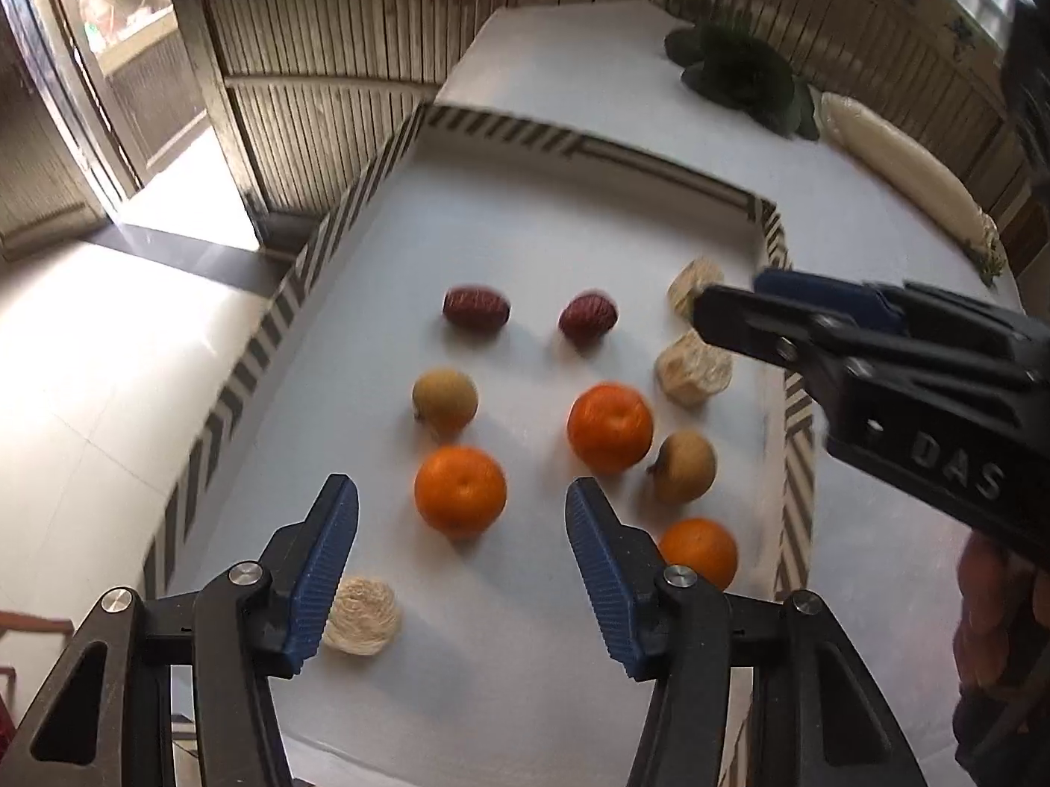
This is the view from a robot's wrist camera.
If you average the pixel positions of the beige chunk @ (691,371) and the brown fruit @ (472,306), is the result to the right or left of the brown fruit @ (472,306)? Right.
Is the beige chunk most distant from the left or right edge of the photo? Left.
If the robot shifts sideways to the camera's right, does it go toward or away from the striped-walled tray @ (169,538)? Away from.
